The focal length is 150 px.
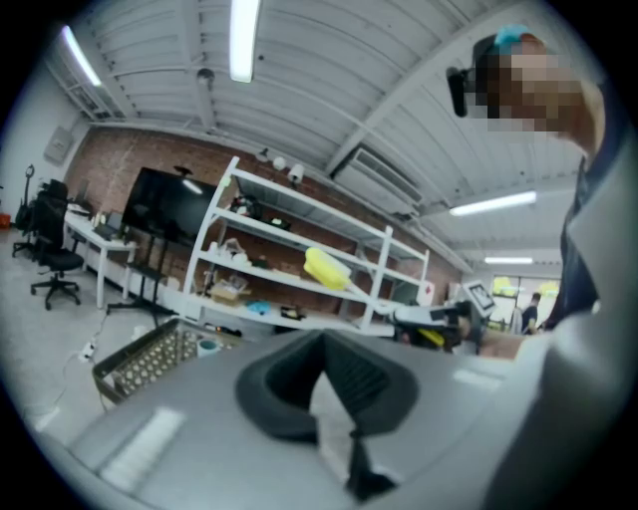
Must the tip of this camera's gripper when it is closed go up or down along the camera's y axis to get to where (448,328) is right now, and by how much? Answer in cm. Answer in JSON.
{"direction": "down", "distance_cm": 5.9}

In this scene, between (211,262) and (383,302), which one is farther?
(383,302)

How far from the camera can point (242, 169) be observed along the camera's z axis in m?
1.75

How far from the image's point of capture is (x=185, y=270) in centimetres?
149.7

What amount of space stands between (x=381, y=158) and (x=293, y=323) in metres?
2.27

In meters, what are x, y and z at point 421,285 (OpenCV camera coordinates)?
(1.559, 0.473, 2.061)

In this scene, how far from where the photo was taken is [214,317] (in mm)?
1575

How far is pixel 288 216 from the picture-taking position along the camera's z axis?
1.97m

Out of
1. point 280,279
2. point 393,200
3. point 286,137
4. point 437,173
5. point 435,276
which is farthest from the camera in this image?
point 435,276

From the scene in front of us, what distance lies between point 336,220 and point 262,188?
930 millimetres

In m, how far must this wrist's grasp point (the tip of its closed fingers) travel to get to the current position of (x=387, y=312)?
0.15

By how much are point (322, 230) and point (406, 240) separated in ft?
5.99

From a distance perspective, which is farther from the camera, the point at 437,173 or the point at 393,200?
the point at 393,200

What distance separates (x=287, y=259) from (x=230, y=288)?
2.811 ft

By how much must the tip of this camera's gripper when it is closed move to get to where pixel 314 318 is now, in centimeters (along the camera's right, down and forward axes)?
(-8.5, 71.1, 161.7)

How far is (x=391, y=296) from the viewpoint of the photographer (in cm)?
253.6

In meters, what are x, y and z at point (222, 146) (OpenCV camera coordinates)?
(-1.383, -1.531, 1.619)

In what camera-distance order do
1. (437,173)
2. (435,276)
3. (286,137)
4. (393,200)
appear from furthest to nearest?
(435,276)
(393,200)
(286,137)
(437,173)

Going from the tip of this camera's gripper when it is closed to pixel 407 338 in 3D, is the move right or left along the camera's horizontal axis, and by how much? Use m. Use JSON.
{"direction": "right", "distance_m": 0.136}

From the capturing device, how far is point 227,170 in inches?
45.22

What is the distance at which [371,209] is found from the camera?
2.47 m

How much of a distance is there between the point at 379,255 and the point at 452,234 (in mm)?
2150

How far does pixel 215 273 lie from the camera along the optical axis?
1.20 meters

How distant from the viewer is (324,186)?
2.16 m

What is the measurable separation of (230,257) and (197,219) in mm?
538

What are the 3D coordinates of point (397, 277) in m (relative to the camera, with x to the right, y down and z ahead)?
(1.014, 0.298, 1.859)

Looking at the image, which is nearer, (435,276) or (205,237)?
(205,237)
